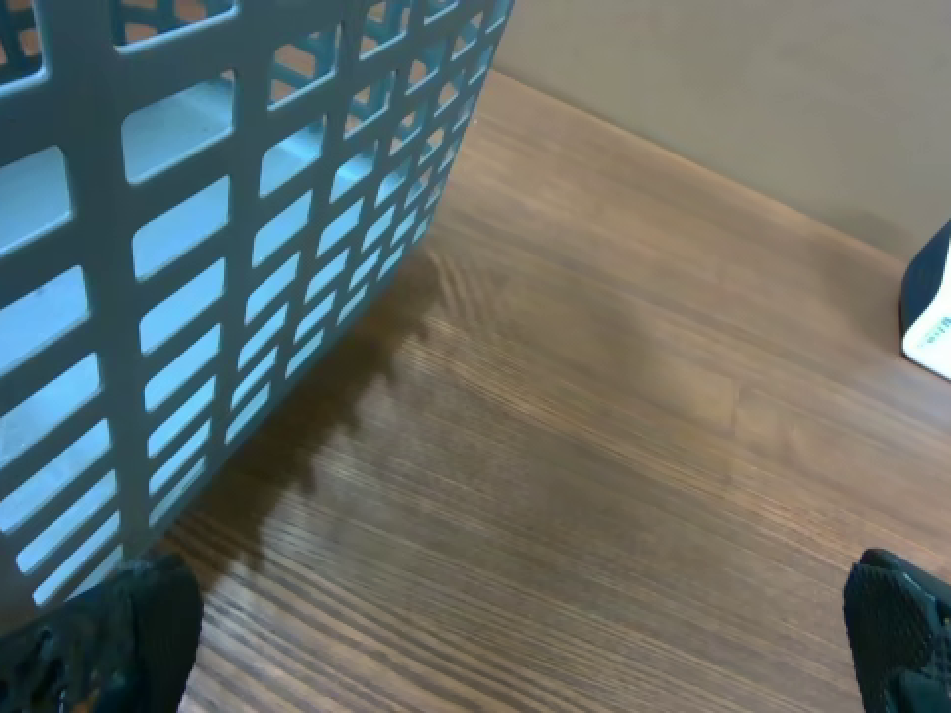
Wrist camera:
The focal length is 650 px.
How far is the basket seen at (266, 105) displaced sideways from the gripper fingers?
a) left by 2.1 inches
b) right by 2.1 inches
-> a)
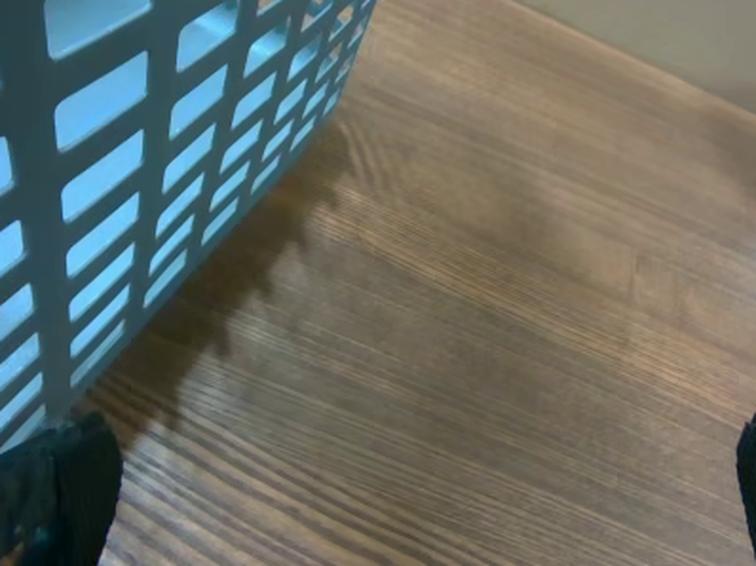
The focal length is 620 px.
How far is the basket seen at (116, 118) displaced sideways from the gripper fingers?
a) left by 2.7 inches
b) right by 2.7 inches
-> a)
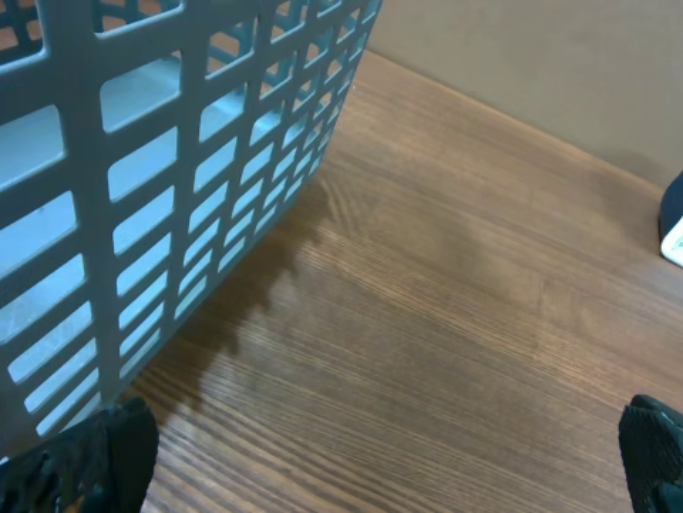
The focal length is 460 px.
How far is the basket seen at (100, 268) displaced sideways from the gripper fingers?
a) left by 3.3 inches
b) right by 3.3 inches
-> a)
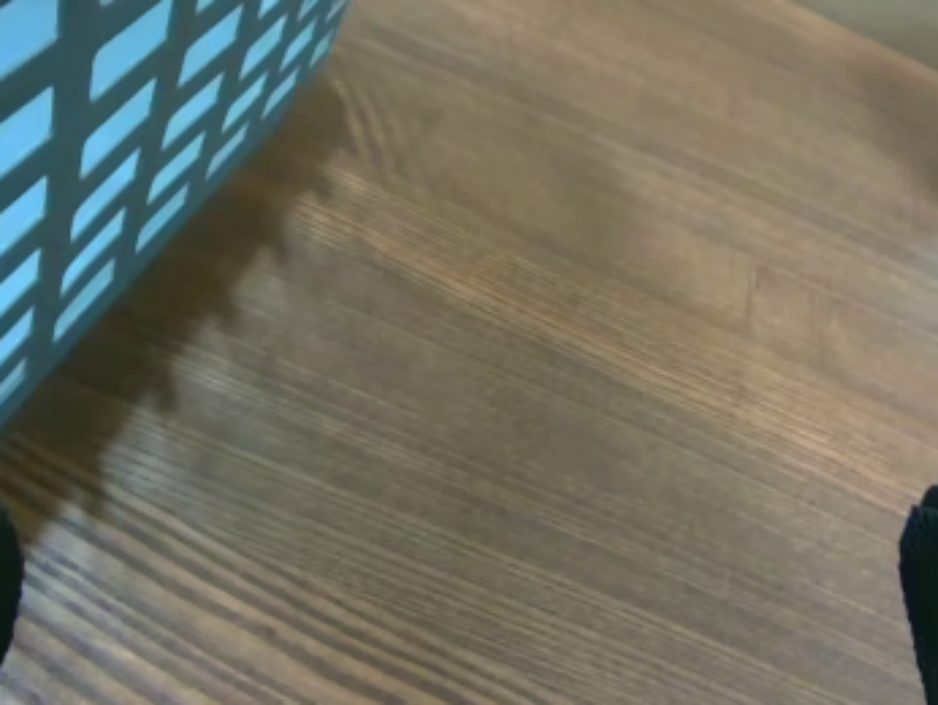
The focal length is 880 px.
How far is the basket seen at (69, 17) displaced sideways from the gripper fingers?
a) left by 2.5 inches
b) right by 2.5 inches
-> a)
